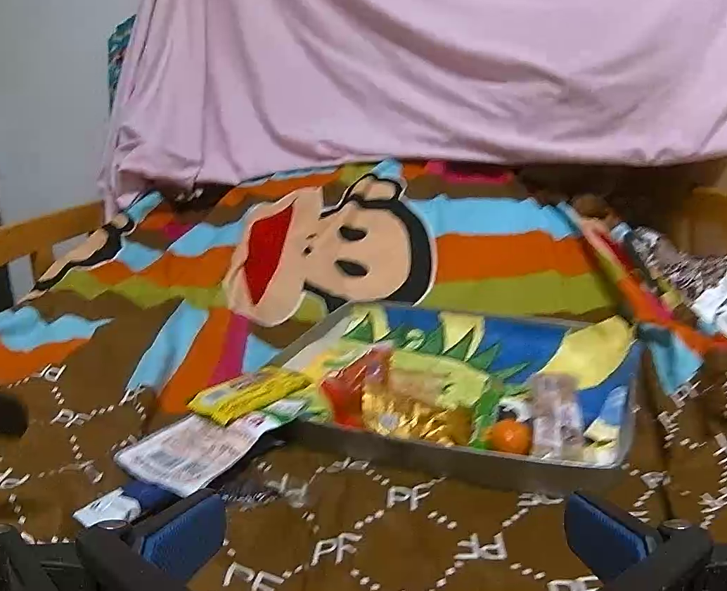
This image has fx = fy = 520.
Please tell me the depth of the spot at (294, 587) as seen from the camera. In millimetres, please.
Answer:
276 mm.
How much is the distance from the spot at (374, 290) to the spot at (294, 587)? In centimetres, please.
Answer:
48.7 cm.
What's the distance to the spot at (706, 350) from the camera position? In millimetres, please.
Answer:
441 mm.
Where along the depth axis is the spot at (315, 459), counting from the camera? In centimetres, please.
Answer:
41.6 cm.
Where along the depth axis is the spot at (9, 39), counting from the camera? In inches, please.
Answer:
47.9 in.
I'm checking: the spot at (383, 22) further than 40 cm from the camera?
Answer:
Yep.
